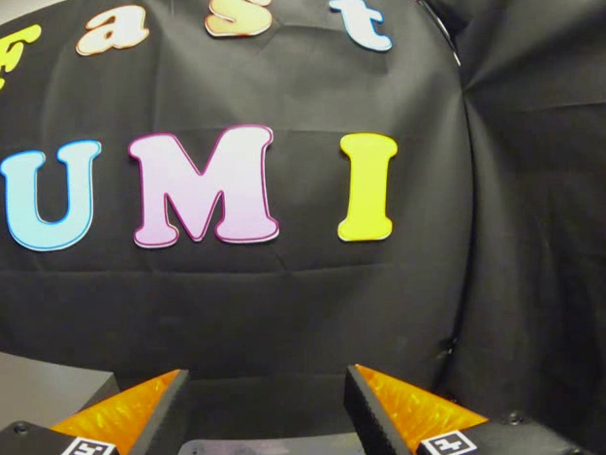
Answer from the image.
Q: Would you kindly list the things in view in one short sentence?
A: In view are colourful letters, a black cloth backdrop, two gripper fingers with orange parts and black-and-white markers, and some grey surfaces at the bottom.
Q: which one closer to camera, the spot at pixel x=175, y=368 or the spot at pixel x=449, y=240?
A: spot at pixel x=175, y=368
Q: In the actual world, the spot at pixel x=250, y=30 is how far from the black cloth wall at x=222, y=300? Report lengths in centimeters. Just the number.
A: 82.8
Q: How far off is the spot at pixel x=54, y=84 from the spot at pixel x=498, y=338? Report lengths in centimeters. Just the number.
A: 146.5
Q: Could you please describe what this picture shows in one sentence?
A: The picture shows a gripper's two fingers in front of a black cloth backdrop decorated with colourful letters that spell "Fast UMI".
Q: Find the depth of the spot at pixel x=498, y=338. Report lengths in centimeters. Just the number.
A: 70.1
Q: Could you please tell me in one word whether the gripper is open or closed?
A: Open
